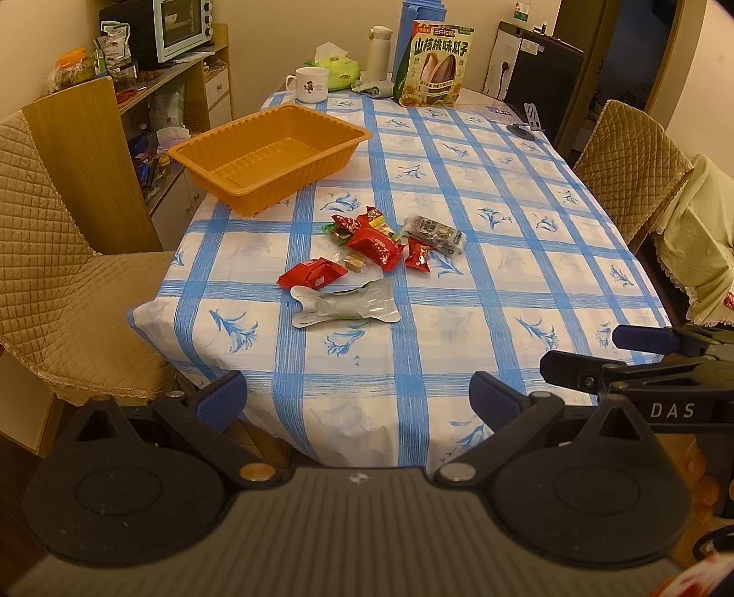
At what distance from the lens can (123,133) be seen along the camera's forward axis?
0.672m

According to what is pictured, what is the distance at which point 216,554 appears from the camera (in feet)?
0.121

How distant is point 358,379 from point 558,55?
4.629 ft

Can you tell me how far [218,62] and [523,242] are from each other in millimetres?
1511

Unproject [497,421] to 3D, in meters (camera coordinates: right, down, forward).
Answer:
(0.048, 0.045, 0.104)

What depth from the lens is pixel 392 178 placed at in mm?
556

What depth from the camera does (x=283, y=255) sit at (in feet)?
1.376

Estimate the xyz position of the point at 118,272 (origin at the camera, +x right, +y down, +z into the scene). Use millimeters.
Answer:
(-663, -51, 779)

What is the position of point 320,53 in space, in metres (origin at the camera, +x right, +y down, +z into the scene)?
(-0.102, -0.648, 0.769)

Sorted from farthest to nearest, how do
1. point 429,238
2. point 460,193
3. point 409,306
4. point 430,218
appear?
point 460,193
point 430,218
point 429,238
point 409,306

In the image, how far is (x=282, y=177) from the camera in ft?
1.390

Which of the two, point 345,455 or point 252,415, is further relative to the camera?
point 252,415

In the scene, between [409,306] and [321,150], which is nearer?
[409,306]

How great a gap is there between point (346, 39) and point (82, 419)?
1.646m

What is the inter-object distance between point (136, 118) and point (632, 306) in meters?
1.766

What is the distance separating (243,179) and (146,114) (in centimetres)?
109.7

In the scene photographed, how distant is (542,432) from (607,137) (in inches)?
52.59

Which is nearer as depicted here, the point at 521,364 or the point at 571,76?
the point at 521,364

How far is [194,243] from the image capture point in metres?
0.421

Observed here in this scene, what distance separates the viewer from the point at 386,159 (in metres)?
0.602

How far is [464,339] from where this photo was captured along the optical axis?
365 millimetres

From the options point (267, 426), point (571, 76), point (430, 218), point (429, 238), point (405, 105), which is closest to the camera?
point (267, 426)

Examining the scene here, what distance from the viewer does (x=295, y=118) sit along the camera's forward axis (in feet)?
1.956
